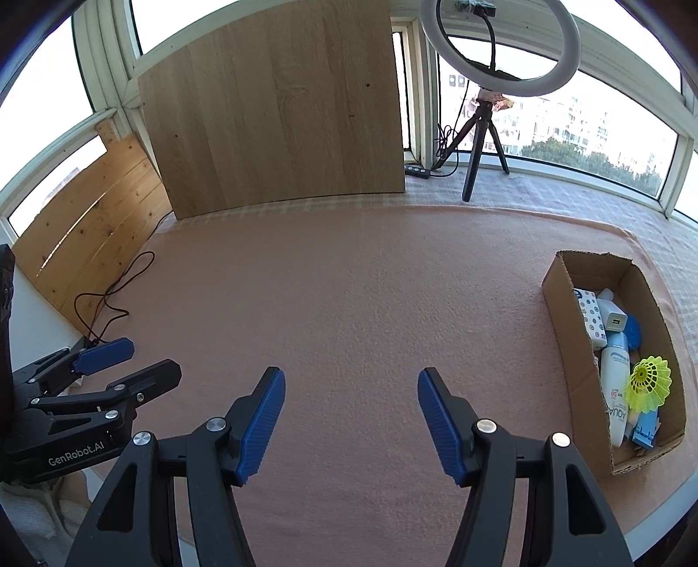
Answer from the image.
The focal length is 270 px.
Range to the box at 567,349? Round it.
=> approximately 9 inches
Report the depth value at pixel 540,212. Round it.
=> approximately 15 inches
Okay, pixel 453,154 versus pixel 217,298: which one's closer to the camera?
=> pixel 217,298
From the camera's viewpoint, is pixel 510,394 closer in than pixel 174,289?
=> yes
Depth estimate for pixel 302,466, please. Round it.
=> approximately 9 inches
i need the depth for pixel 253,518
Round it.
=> approximately 7 inches
